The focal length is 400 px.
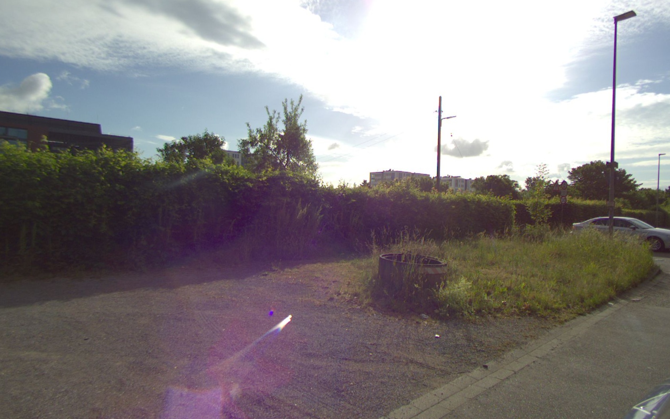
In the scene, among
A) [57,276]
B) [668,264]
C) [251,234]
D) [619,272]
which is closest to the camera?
[57,276]

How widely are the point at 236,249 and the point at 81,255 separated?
3192 millimetres

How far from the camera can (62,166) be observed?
24.6ft

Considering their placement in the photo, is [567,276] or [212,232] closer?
[567,276]

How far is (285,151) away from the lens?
1761 centimetres

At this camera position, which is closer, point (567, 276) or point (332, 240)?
point (567, 276)

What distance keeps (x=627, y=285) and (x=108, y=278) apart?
9807 mm

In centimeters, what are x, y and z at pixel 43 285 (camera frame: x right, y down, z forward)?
(-436, 109, 584)

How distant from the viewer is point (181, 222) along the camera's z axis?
8901 mm

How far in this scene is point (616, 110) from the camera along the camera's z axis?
1422cm

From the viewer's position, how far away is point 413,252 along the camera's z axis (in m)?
7.49

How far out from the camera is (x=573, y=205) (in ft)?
90.1

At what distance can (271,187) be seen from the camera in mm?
10513

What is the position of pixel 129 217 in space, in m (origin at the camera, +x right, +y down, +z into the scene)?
(-4.21, 0.16, 8.06)

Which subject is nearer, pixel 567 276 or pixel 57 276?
pixel 57 276

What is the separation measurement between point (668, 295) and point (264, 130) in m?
14.5

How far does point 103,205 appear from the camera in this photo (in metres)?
7.72

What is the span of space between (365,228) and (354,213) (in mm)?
593

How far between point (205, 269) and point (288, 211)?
2.81 meters

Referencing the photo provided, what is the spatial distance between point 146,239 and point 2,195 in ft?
8.22

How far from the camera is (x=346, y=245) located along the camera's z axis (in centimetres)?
1130

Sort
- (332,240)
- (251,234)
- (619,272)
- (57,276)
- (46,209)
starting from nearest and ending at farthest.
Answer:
1. (57,276)
2. (46,209)
3. (619,272)
4. (251,234)
5. (332,240)

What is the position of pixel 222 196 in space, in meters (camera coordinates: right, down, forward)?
(-2.77, -0.31, 9.74)
